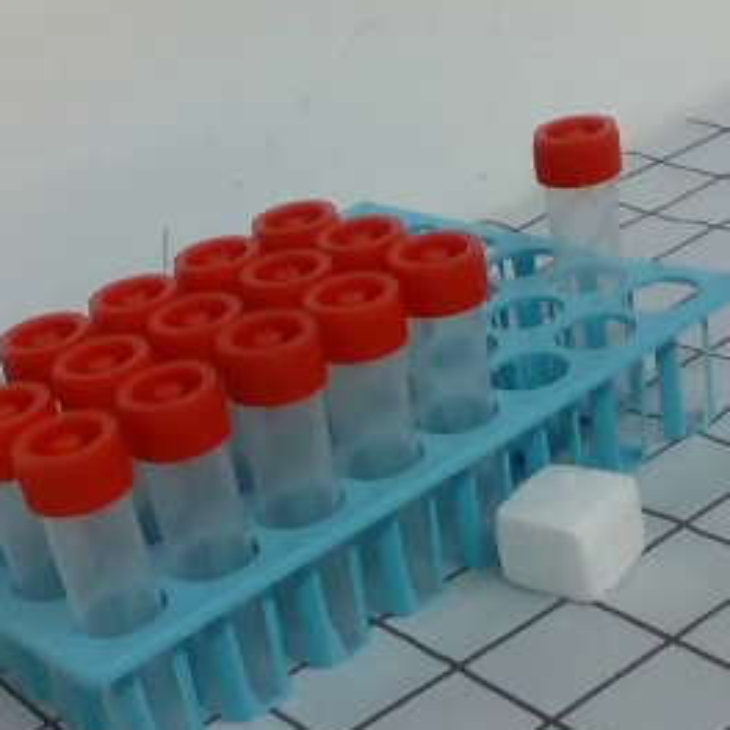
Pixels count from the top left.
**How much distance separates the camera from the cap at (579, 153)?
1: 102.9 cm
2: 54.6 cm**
2

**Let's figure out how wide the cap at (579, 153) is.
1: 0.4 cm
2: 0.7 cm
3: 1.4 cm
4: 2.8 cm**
4

